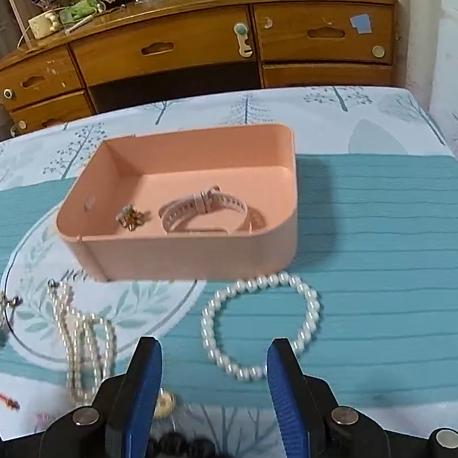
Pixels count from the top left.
> If the photo were rotated 180 degrees, would the gold brooch @ <132, 219> be to the left or right of the wooden dresser @ <254, 32>?
right
> Suppose the salmon-pink box @ <147, 172> gets nudged to the right in the picture; would it end up more centred?
yes
> Which side edge of the image is the wooden dresser @ <254, 32> not nearer to than the gold brooch @ <132, 219>, left or right?
left
> In a Cartesian frame with y pointing up over the image, would subtracting the y of the gold brooch @ <132, 219> from the y of the wooden dresser @ <254, 32> give a negative or positive number?
positive
